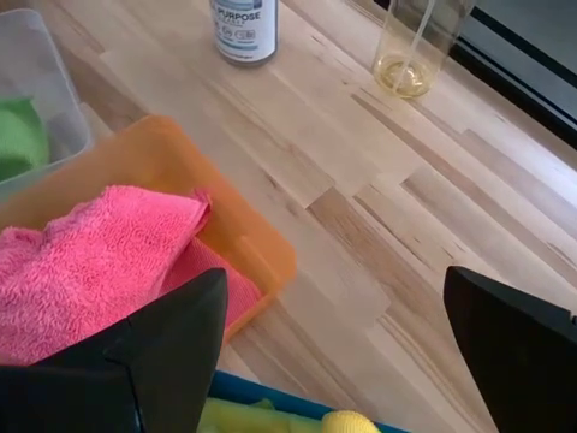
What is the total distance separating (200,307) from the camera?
0.085m

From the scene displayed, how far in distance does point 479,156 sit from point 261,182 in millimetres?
238

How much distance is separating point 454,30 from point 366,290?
268mm

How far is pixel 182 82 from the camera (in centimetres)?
44.9

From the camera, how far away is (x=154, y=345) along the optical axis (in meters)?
0.066

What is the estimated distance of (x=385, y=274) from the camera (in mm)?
360

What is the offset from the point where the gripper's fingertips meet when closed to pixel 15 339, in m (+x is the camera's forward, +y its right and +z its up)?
(0.129, -0.178, -0.054)

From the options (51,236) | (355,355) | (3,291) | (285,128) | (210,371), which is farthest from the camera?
(285,128)

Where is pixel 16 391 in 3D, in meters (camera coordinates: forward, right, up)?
(0.039, -0.027, -0.017)

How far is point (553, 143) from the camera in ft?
1.409

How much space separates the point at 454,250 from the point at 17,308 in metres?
0.349

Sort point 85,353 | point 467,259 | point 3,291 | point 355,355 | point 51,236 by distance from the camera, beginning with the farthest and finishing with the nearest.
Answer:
1. point 467,259
2. point 355,355
3. point 51,236
4. point 3,291
5. point 85,353

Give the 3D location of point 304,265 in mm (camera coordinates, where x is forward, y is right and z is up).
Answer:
(362, 16, -45)

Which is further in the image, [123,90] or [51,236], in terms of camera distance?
[123,90]

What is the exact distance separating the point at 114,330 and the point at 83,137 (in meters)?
0.397

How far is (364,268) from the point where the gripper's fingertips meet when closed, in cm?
26.1

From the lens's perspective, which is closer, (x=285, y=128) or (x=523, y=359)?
(x=523, y=359)

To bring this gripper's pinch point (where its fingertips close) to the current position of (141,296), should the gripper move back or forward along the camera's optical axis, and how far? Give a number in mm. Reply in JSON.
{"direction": "forward", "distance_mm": 161}

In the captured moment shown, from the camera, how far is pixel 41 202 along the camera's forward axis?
1.053 ft

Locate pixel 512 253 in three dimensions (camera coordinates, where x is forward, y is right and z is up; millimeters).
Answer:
(373, 220, -36)

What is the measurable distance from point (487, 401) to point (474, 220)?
1.097 feet

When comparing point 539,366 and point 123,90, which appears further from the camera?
point 123,90

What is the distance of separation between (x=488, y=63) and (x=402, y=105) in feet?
0.400

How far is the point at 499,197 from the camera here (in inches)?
15.67

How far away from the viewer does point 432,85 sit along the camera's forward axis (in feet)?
1.496

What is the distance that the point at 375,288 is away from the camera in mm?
355

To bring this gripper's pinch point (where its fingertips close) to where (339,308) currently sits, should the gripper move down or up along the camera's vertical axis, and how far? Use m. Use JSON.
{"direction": "down", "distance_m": 0.063}
